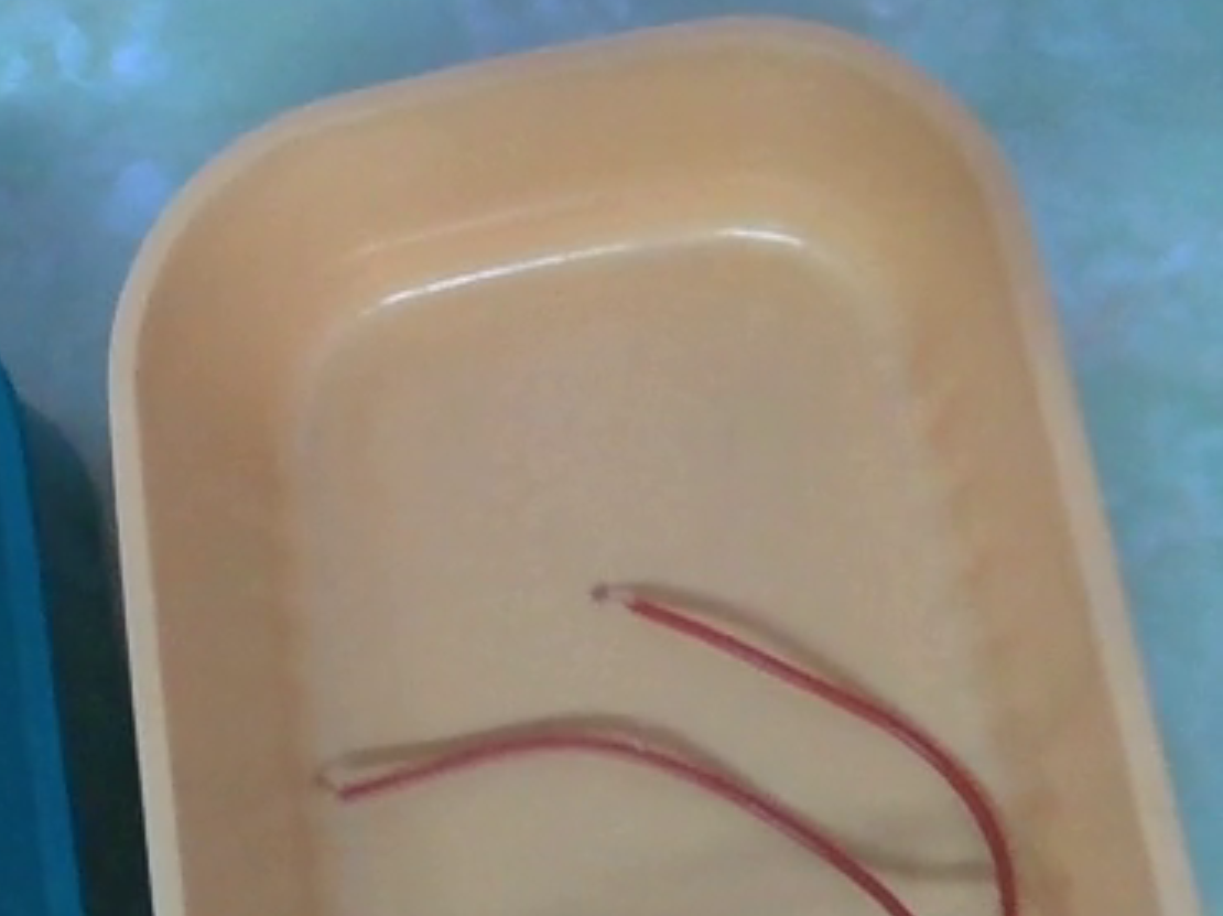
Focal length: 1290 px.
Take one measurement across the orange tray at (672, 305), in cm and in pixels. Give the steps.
True size ≈ 16.3 cm
Opposite edges: (143, 745), (1100, 512)
Size in the image = √((1100 − 143)² + (745 − 512)²) = 985 px
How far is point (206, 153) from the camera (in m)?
0.31
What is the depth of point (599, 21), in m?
0.30
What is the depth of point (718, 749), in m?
0.27
